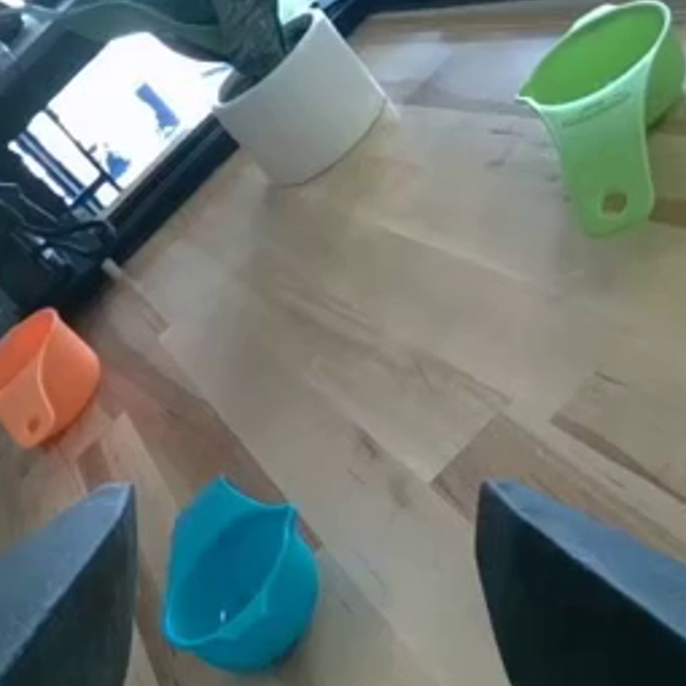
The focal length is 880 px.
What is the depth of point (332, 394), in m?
0.405
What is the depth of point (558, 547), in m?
0.085
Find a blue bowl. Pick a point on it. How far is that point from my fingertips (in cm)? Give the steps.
Where the fingertips would meet: at (319, 517), depth ~ 10.9 cm
Blue bowl: at (238, 558), depth ~ 33.5 cm
Ahead = object depth - fingertip depth = 33.5 - 10.9 = 22.6 cm
Right of the fingertips ~ -0.9 cm
Down from the fingertips ~ 5.4 cm
Total distance = sqrt(ahead**2 + right**2 + down**2) = sqrt(22.6**2 + (-0.9)**2 + 5.4**2) = 23.3 cm
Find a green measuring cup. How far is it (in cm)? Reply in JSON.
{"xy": [603, 114], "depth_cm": 34.3}
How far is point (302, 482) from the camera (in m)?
0.377
